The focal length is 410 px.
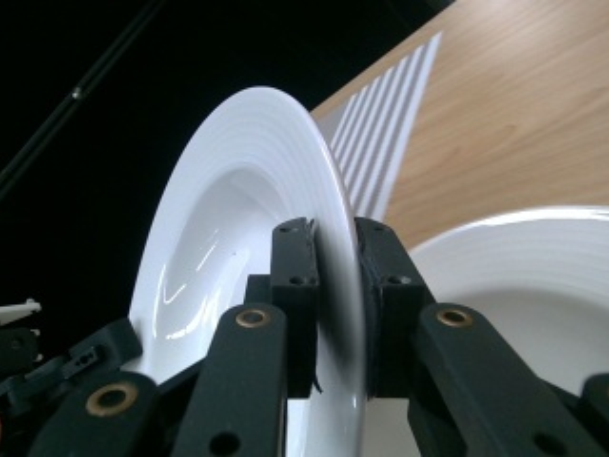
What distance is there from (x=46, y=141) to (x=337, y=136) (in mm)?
870

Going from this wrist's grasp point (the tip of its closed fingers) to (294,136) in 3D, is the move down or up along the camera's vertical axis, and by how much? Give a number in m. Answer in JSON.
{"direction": "up", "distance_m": 0.037}

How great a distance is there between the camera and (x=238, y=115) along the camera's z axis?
17.6 centimetres

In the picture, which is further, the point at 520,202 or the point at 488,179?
the point at 488,179

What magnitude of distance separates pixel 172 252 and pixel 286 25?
4.447ft

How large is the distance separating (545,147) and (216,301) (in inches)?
7.73

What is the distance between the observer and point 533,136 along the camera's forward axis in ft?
0.790

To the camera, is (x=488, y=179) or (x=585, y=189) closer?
(x=585, y=189)

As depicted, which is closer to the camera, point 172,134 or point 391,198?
point 391,198

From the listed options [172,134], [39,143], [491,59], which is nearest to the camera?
[491,59]

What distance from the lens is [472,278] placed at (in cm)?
15.7

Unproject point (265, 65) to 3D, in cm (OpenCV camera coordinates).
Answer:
(-13.0, -53.8, 136.0)

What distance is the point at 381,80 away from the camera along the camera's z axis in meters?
0.496

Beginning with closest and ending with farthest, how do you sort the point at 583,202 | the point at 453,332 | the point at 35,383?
the point at 453,332
the point at 583,202
the point at 35,383

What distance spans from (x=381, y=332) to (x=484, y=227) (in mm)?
101

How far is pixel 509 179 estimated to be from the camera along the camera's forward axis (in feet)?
0.782

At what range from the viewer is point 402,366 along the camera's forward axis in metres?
0.078

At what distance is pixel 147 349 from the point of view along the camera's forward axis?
228 millimetres

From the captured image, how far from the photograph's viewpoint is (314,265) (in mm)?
83

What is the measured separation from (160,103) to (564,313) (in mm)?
1243

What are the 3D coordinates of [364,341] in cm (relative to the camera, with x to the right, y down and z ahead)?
(1.2, 2.2, 8.0)

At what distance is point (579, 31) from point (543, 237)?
196 millimetres

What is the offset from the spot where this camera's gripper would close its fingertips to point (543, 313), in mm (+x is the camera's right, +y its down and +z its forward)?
(73, 20, 26)

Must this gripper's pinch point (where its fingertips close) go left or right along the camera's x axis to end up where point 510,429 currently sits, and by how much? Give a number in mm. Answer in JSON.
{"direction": "right", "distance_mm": 17}

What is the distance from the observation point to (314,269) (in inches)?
3.19

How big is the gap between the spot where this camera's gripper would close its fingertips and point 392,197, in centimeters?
22.9

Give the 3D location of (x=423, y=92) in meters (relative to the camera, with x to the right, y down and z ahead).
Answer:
(0.111, -0.127, 0.388)
